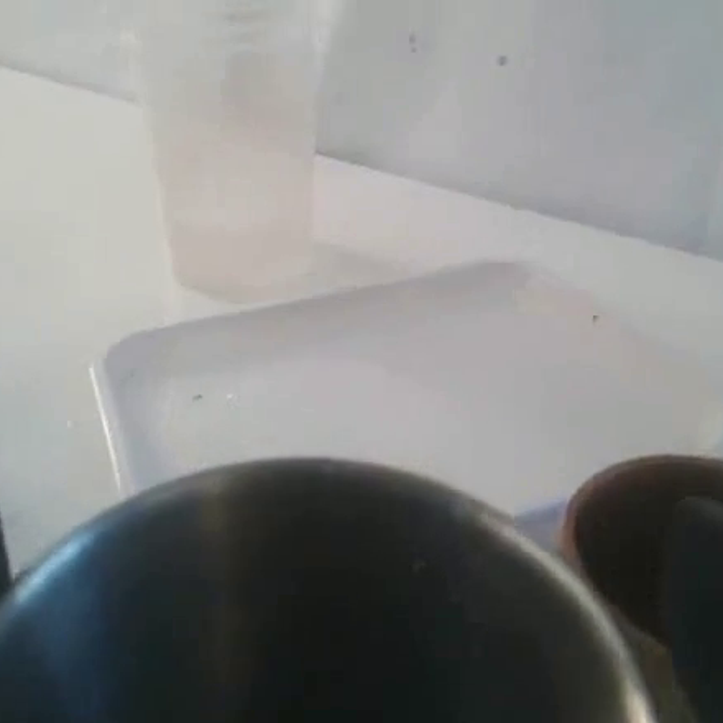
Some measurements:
1. How should I move — left/right, up/down — so the gripper aims at the frosted plastic cup at (x=235, y=147)?
A: 46 millimeters right, then 29 millimeters up
B: 46 millimeters left, then 29 millimeters down
C: 46 millimeters right, then 29 millimeters down
D: 46 millimeters left, then 29 millimeters up
D: 46 millimeters left, then 29 millimeters up
2. How far ahead of the fingertips is the white tray at (x=431, y=380), measured along the gripper's pointing direction?
A: 152 millimeters
B: 243 millimeters
B: 243 millimeters
3. Should the hand be moved left or right to match up with the white tray at (x=431, y=380)?
A: left
B: right
B: right
4. How far ahead of the fingertips, along the gripper's axis, is the frosted plastic cup at (x=235, y=147)?
A: 191 millimeters
B: 335 millimeters
B: 335 millimeters
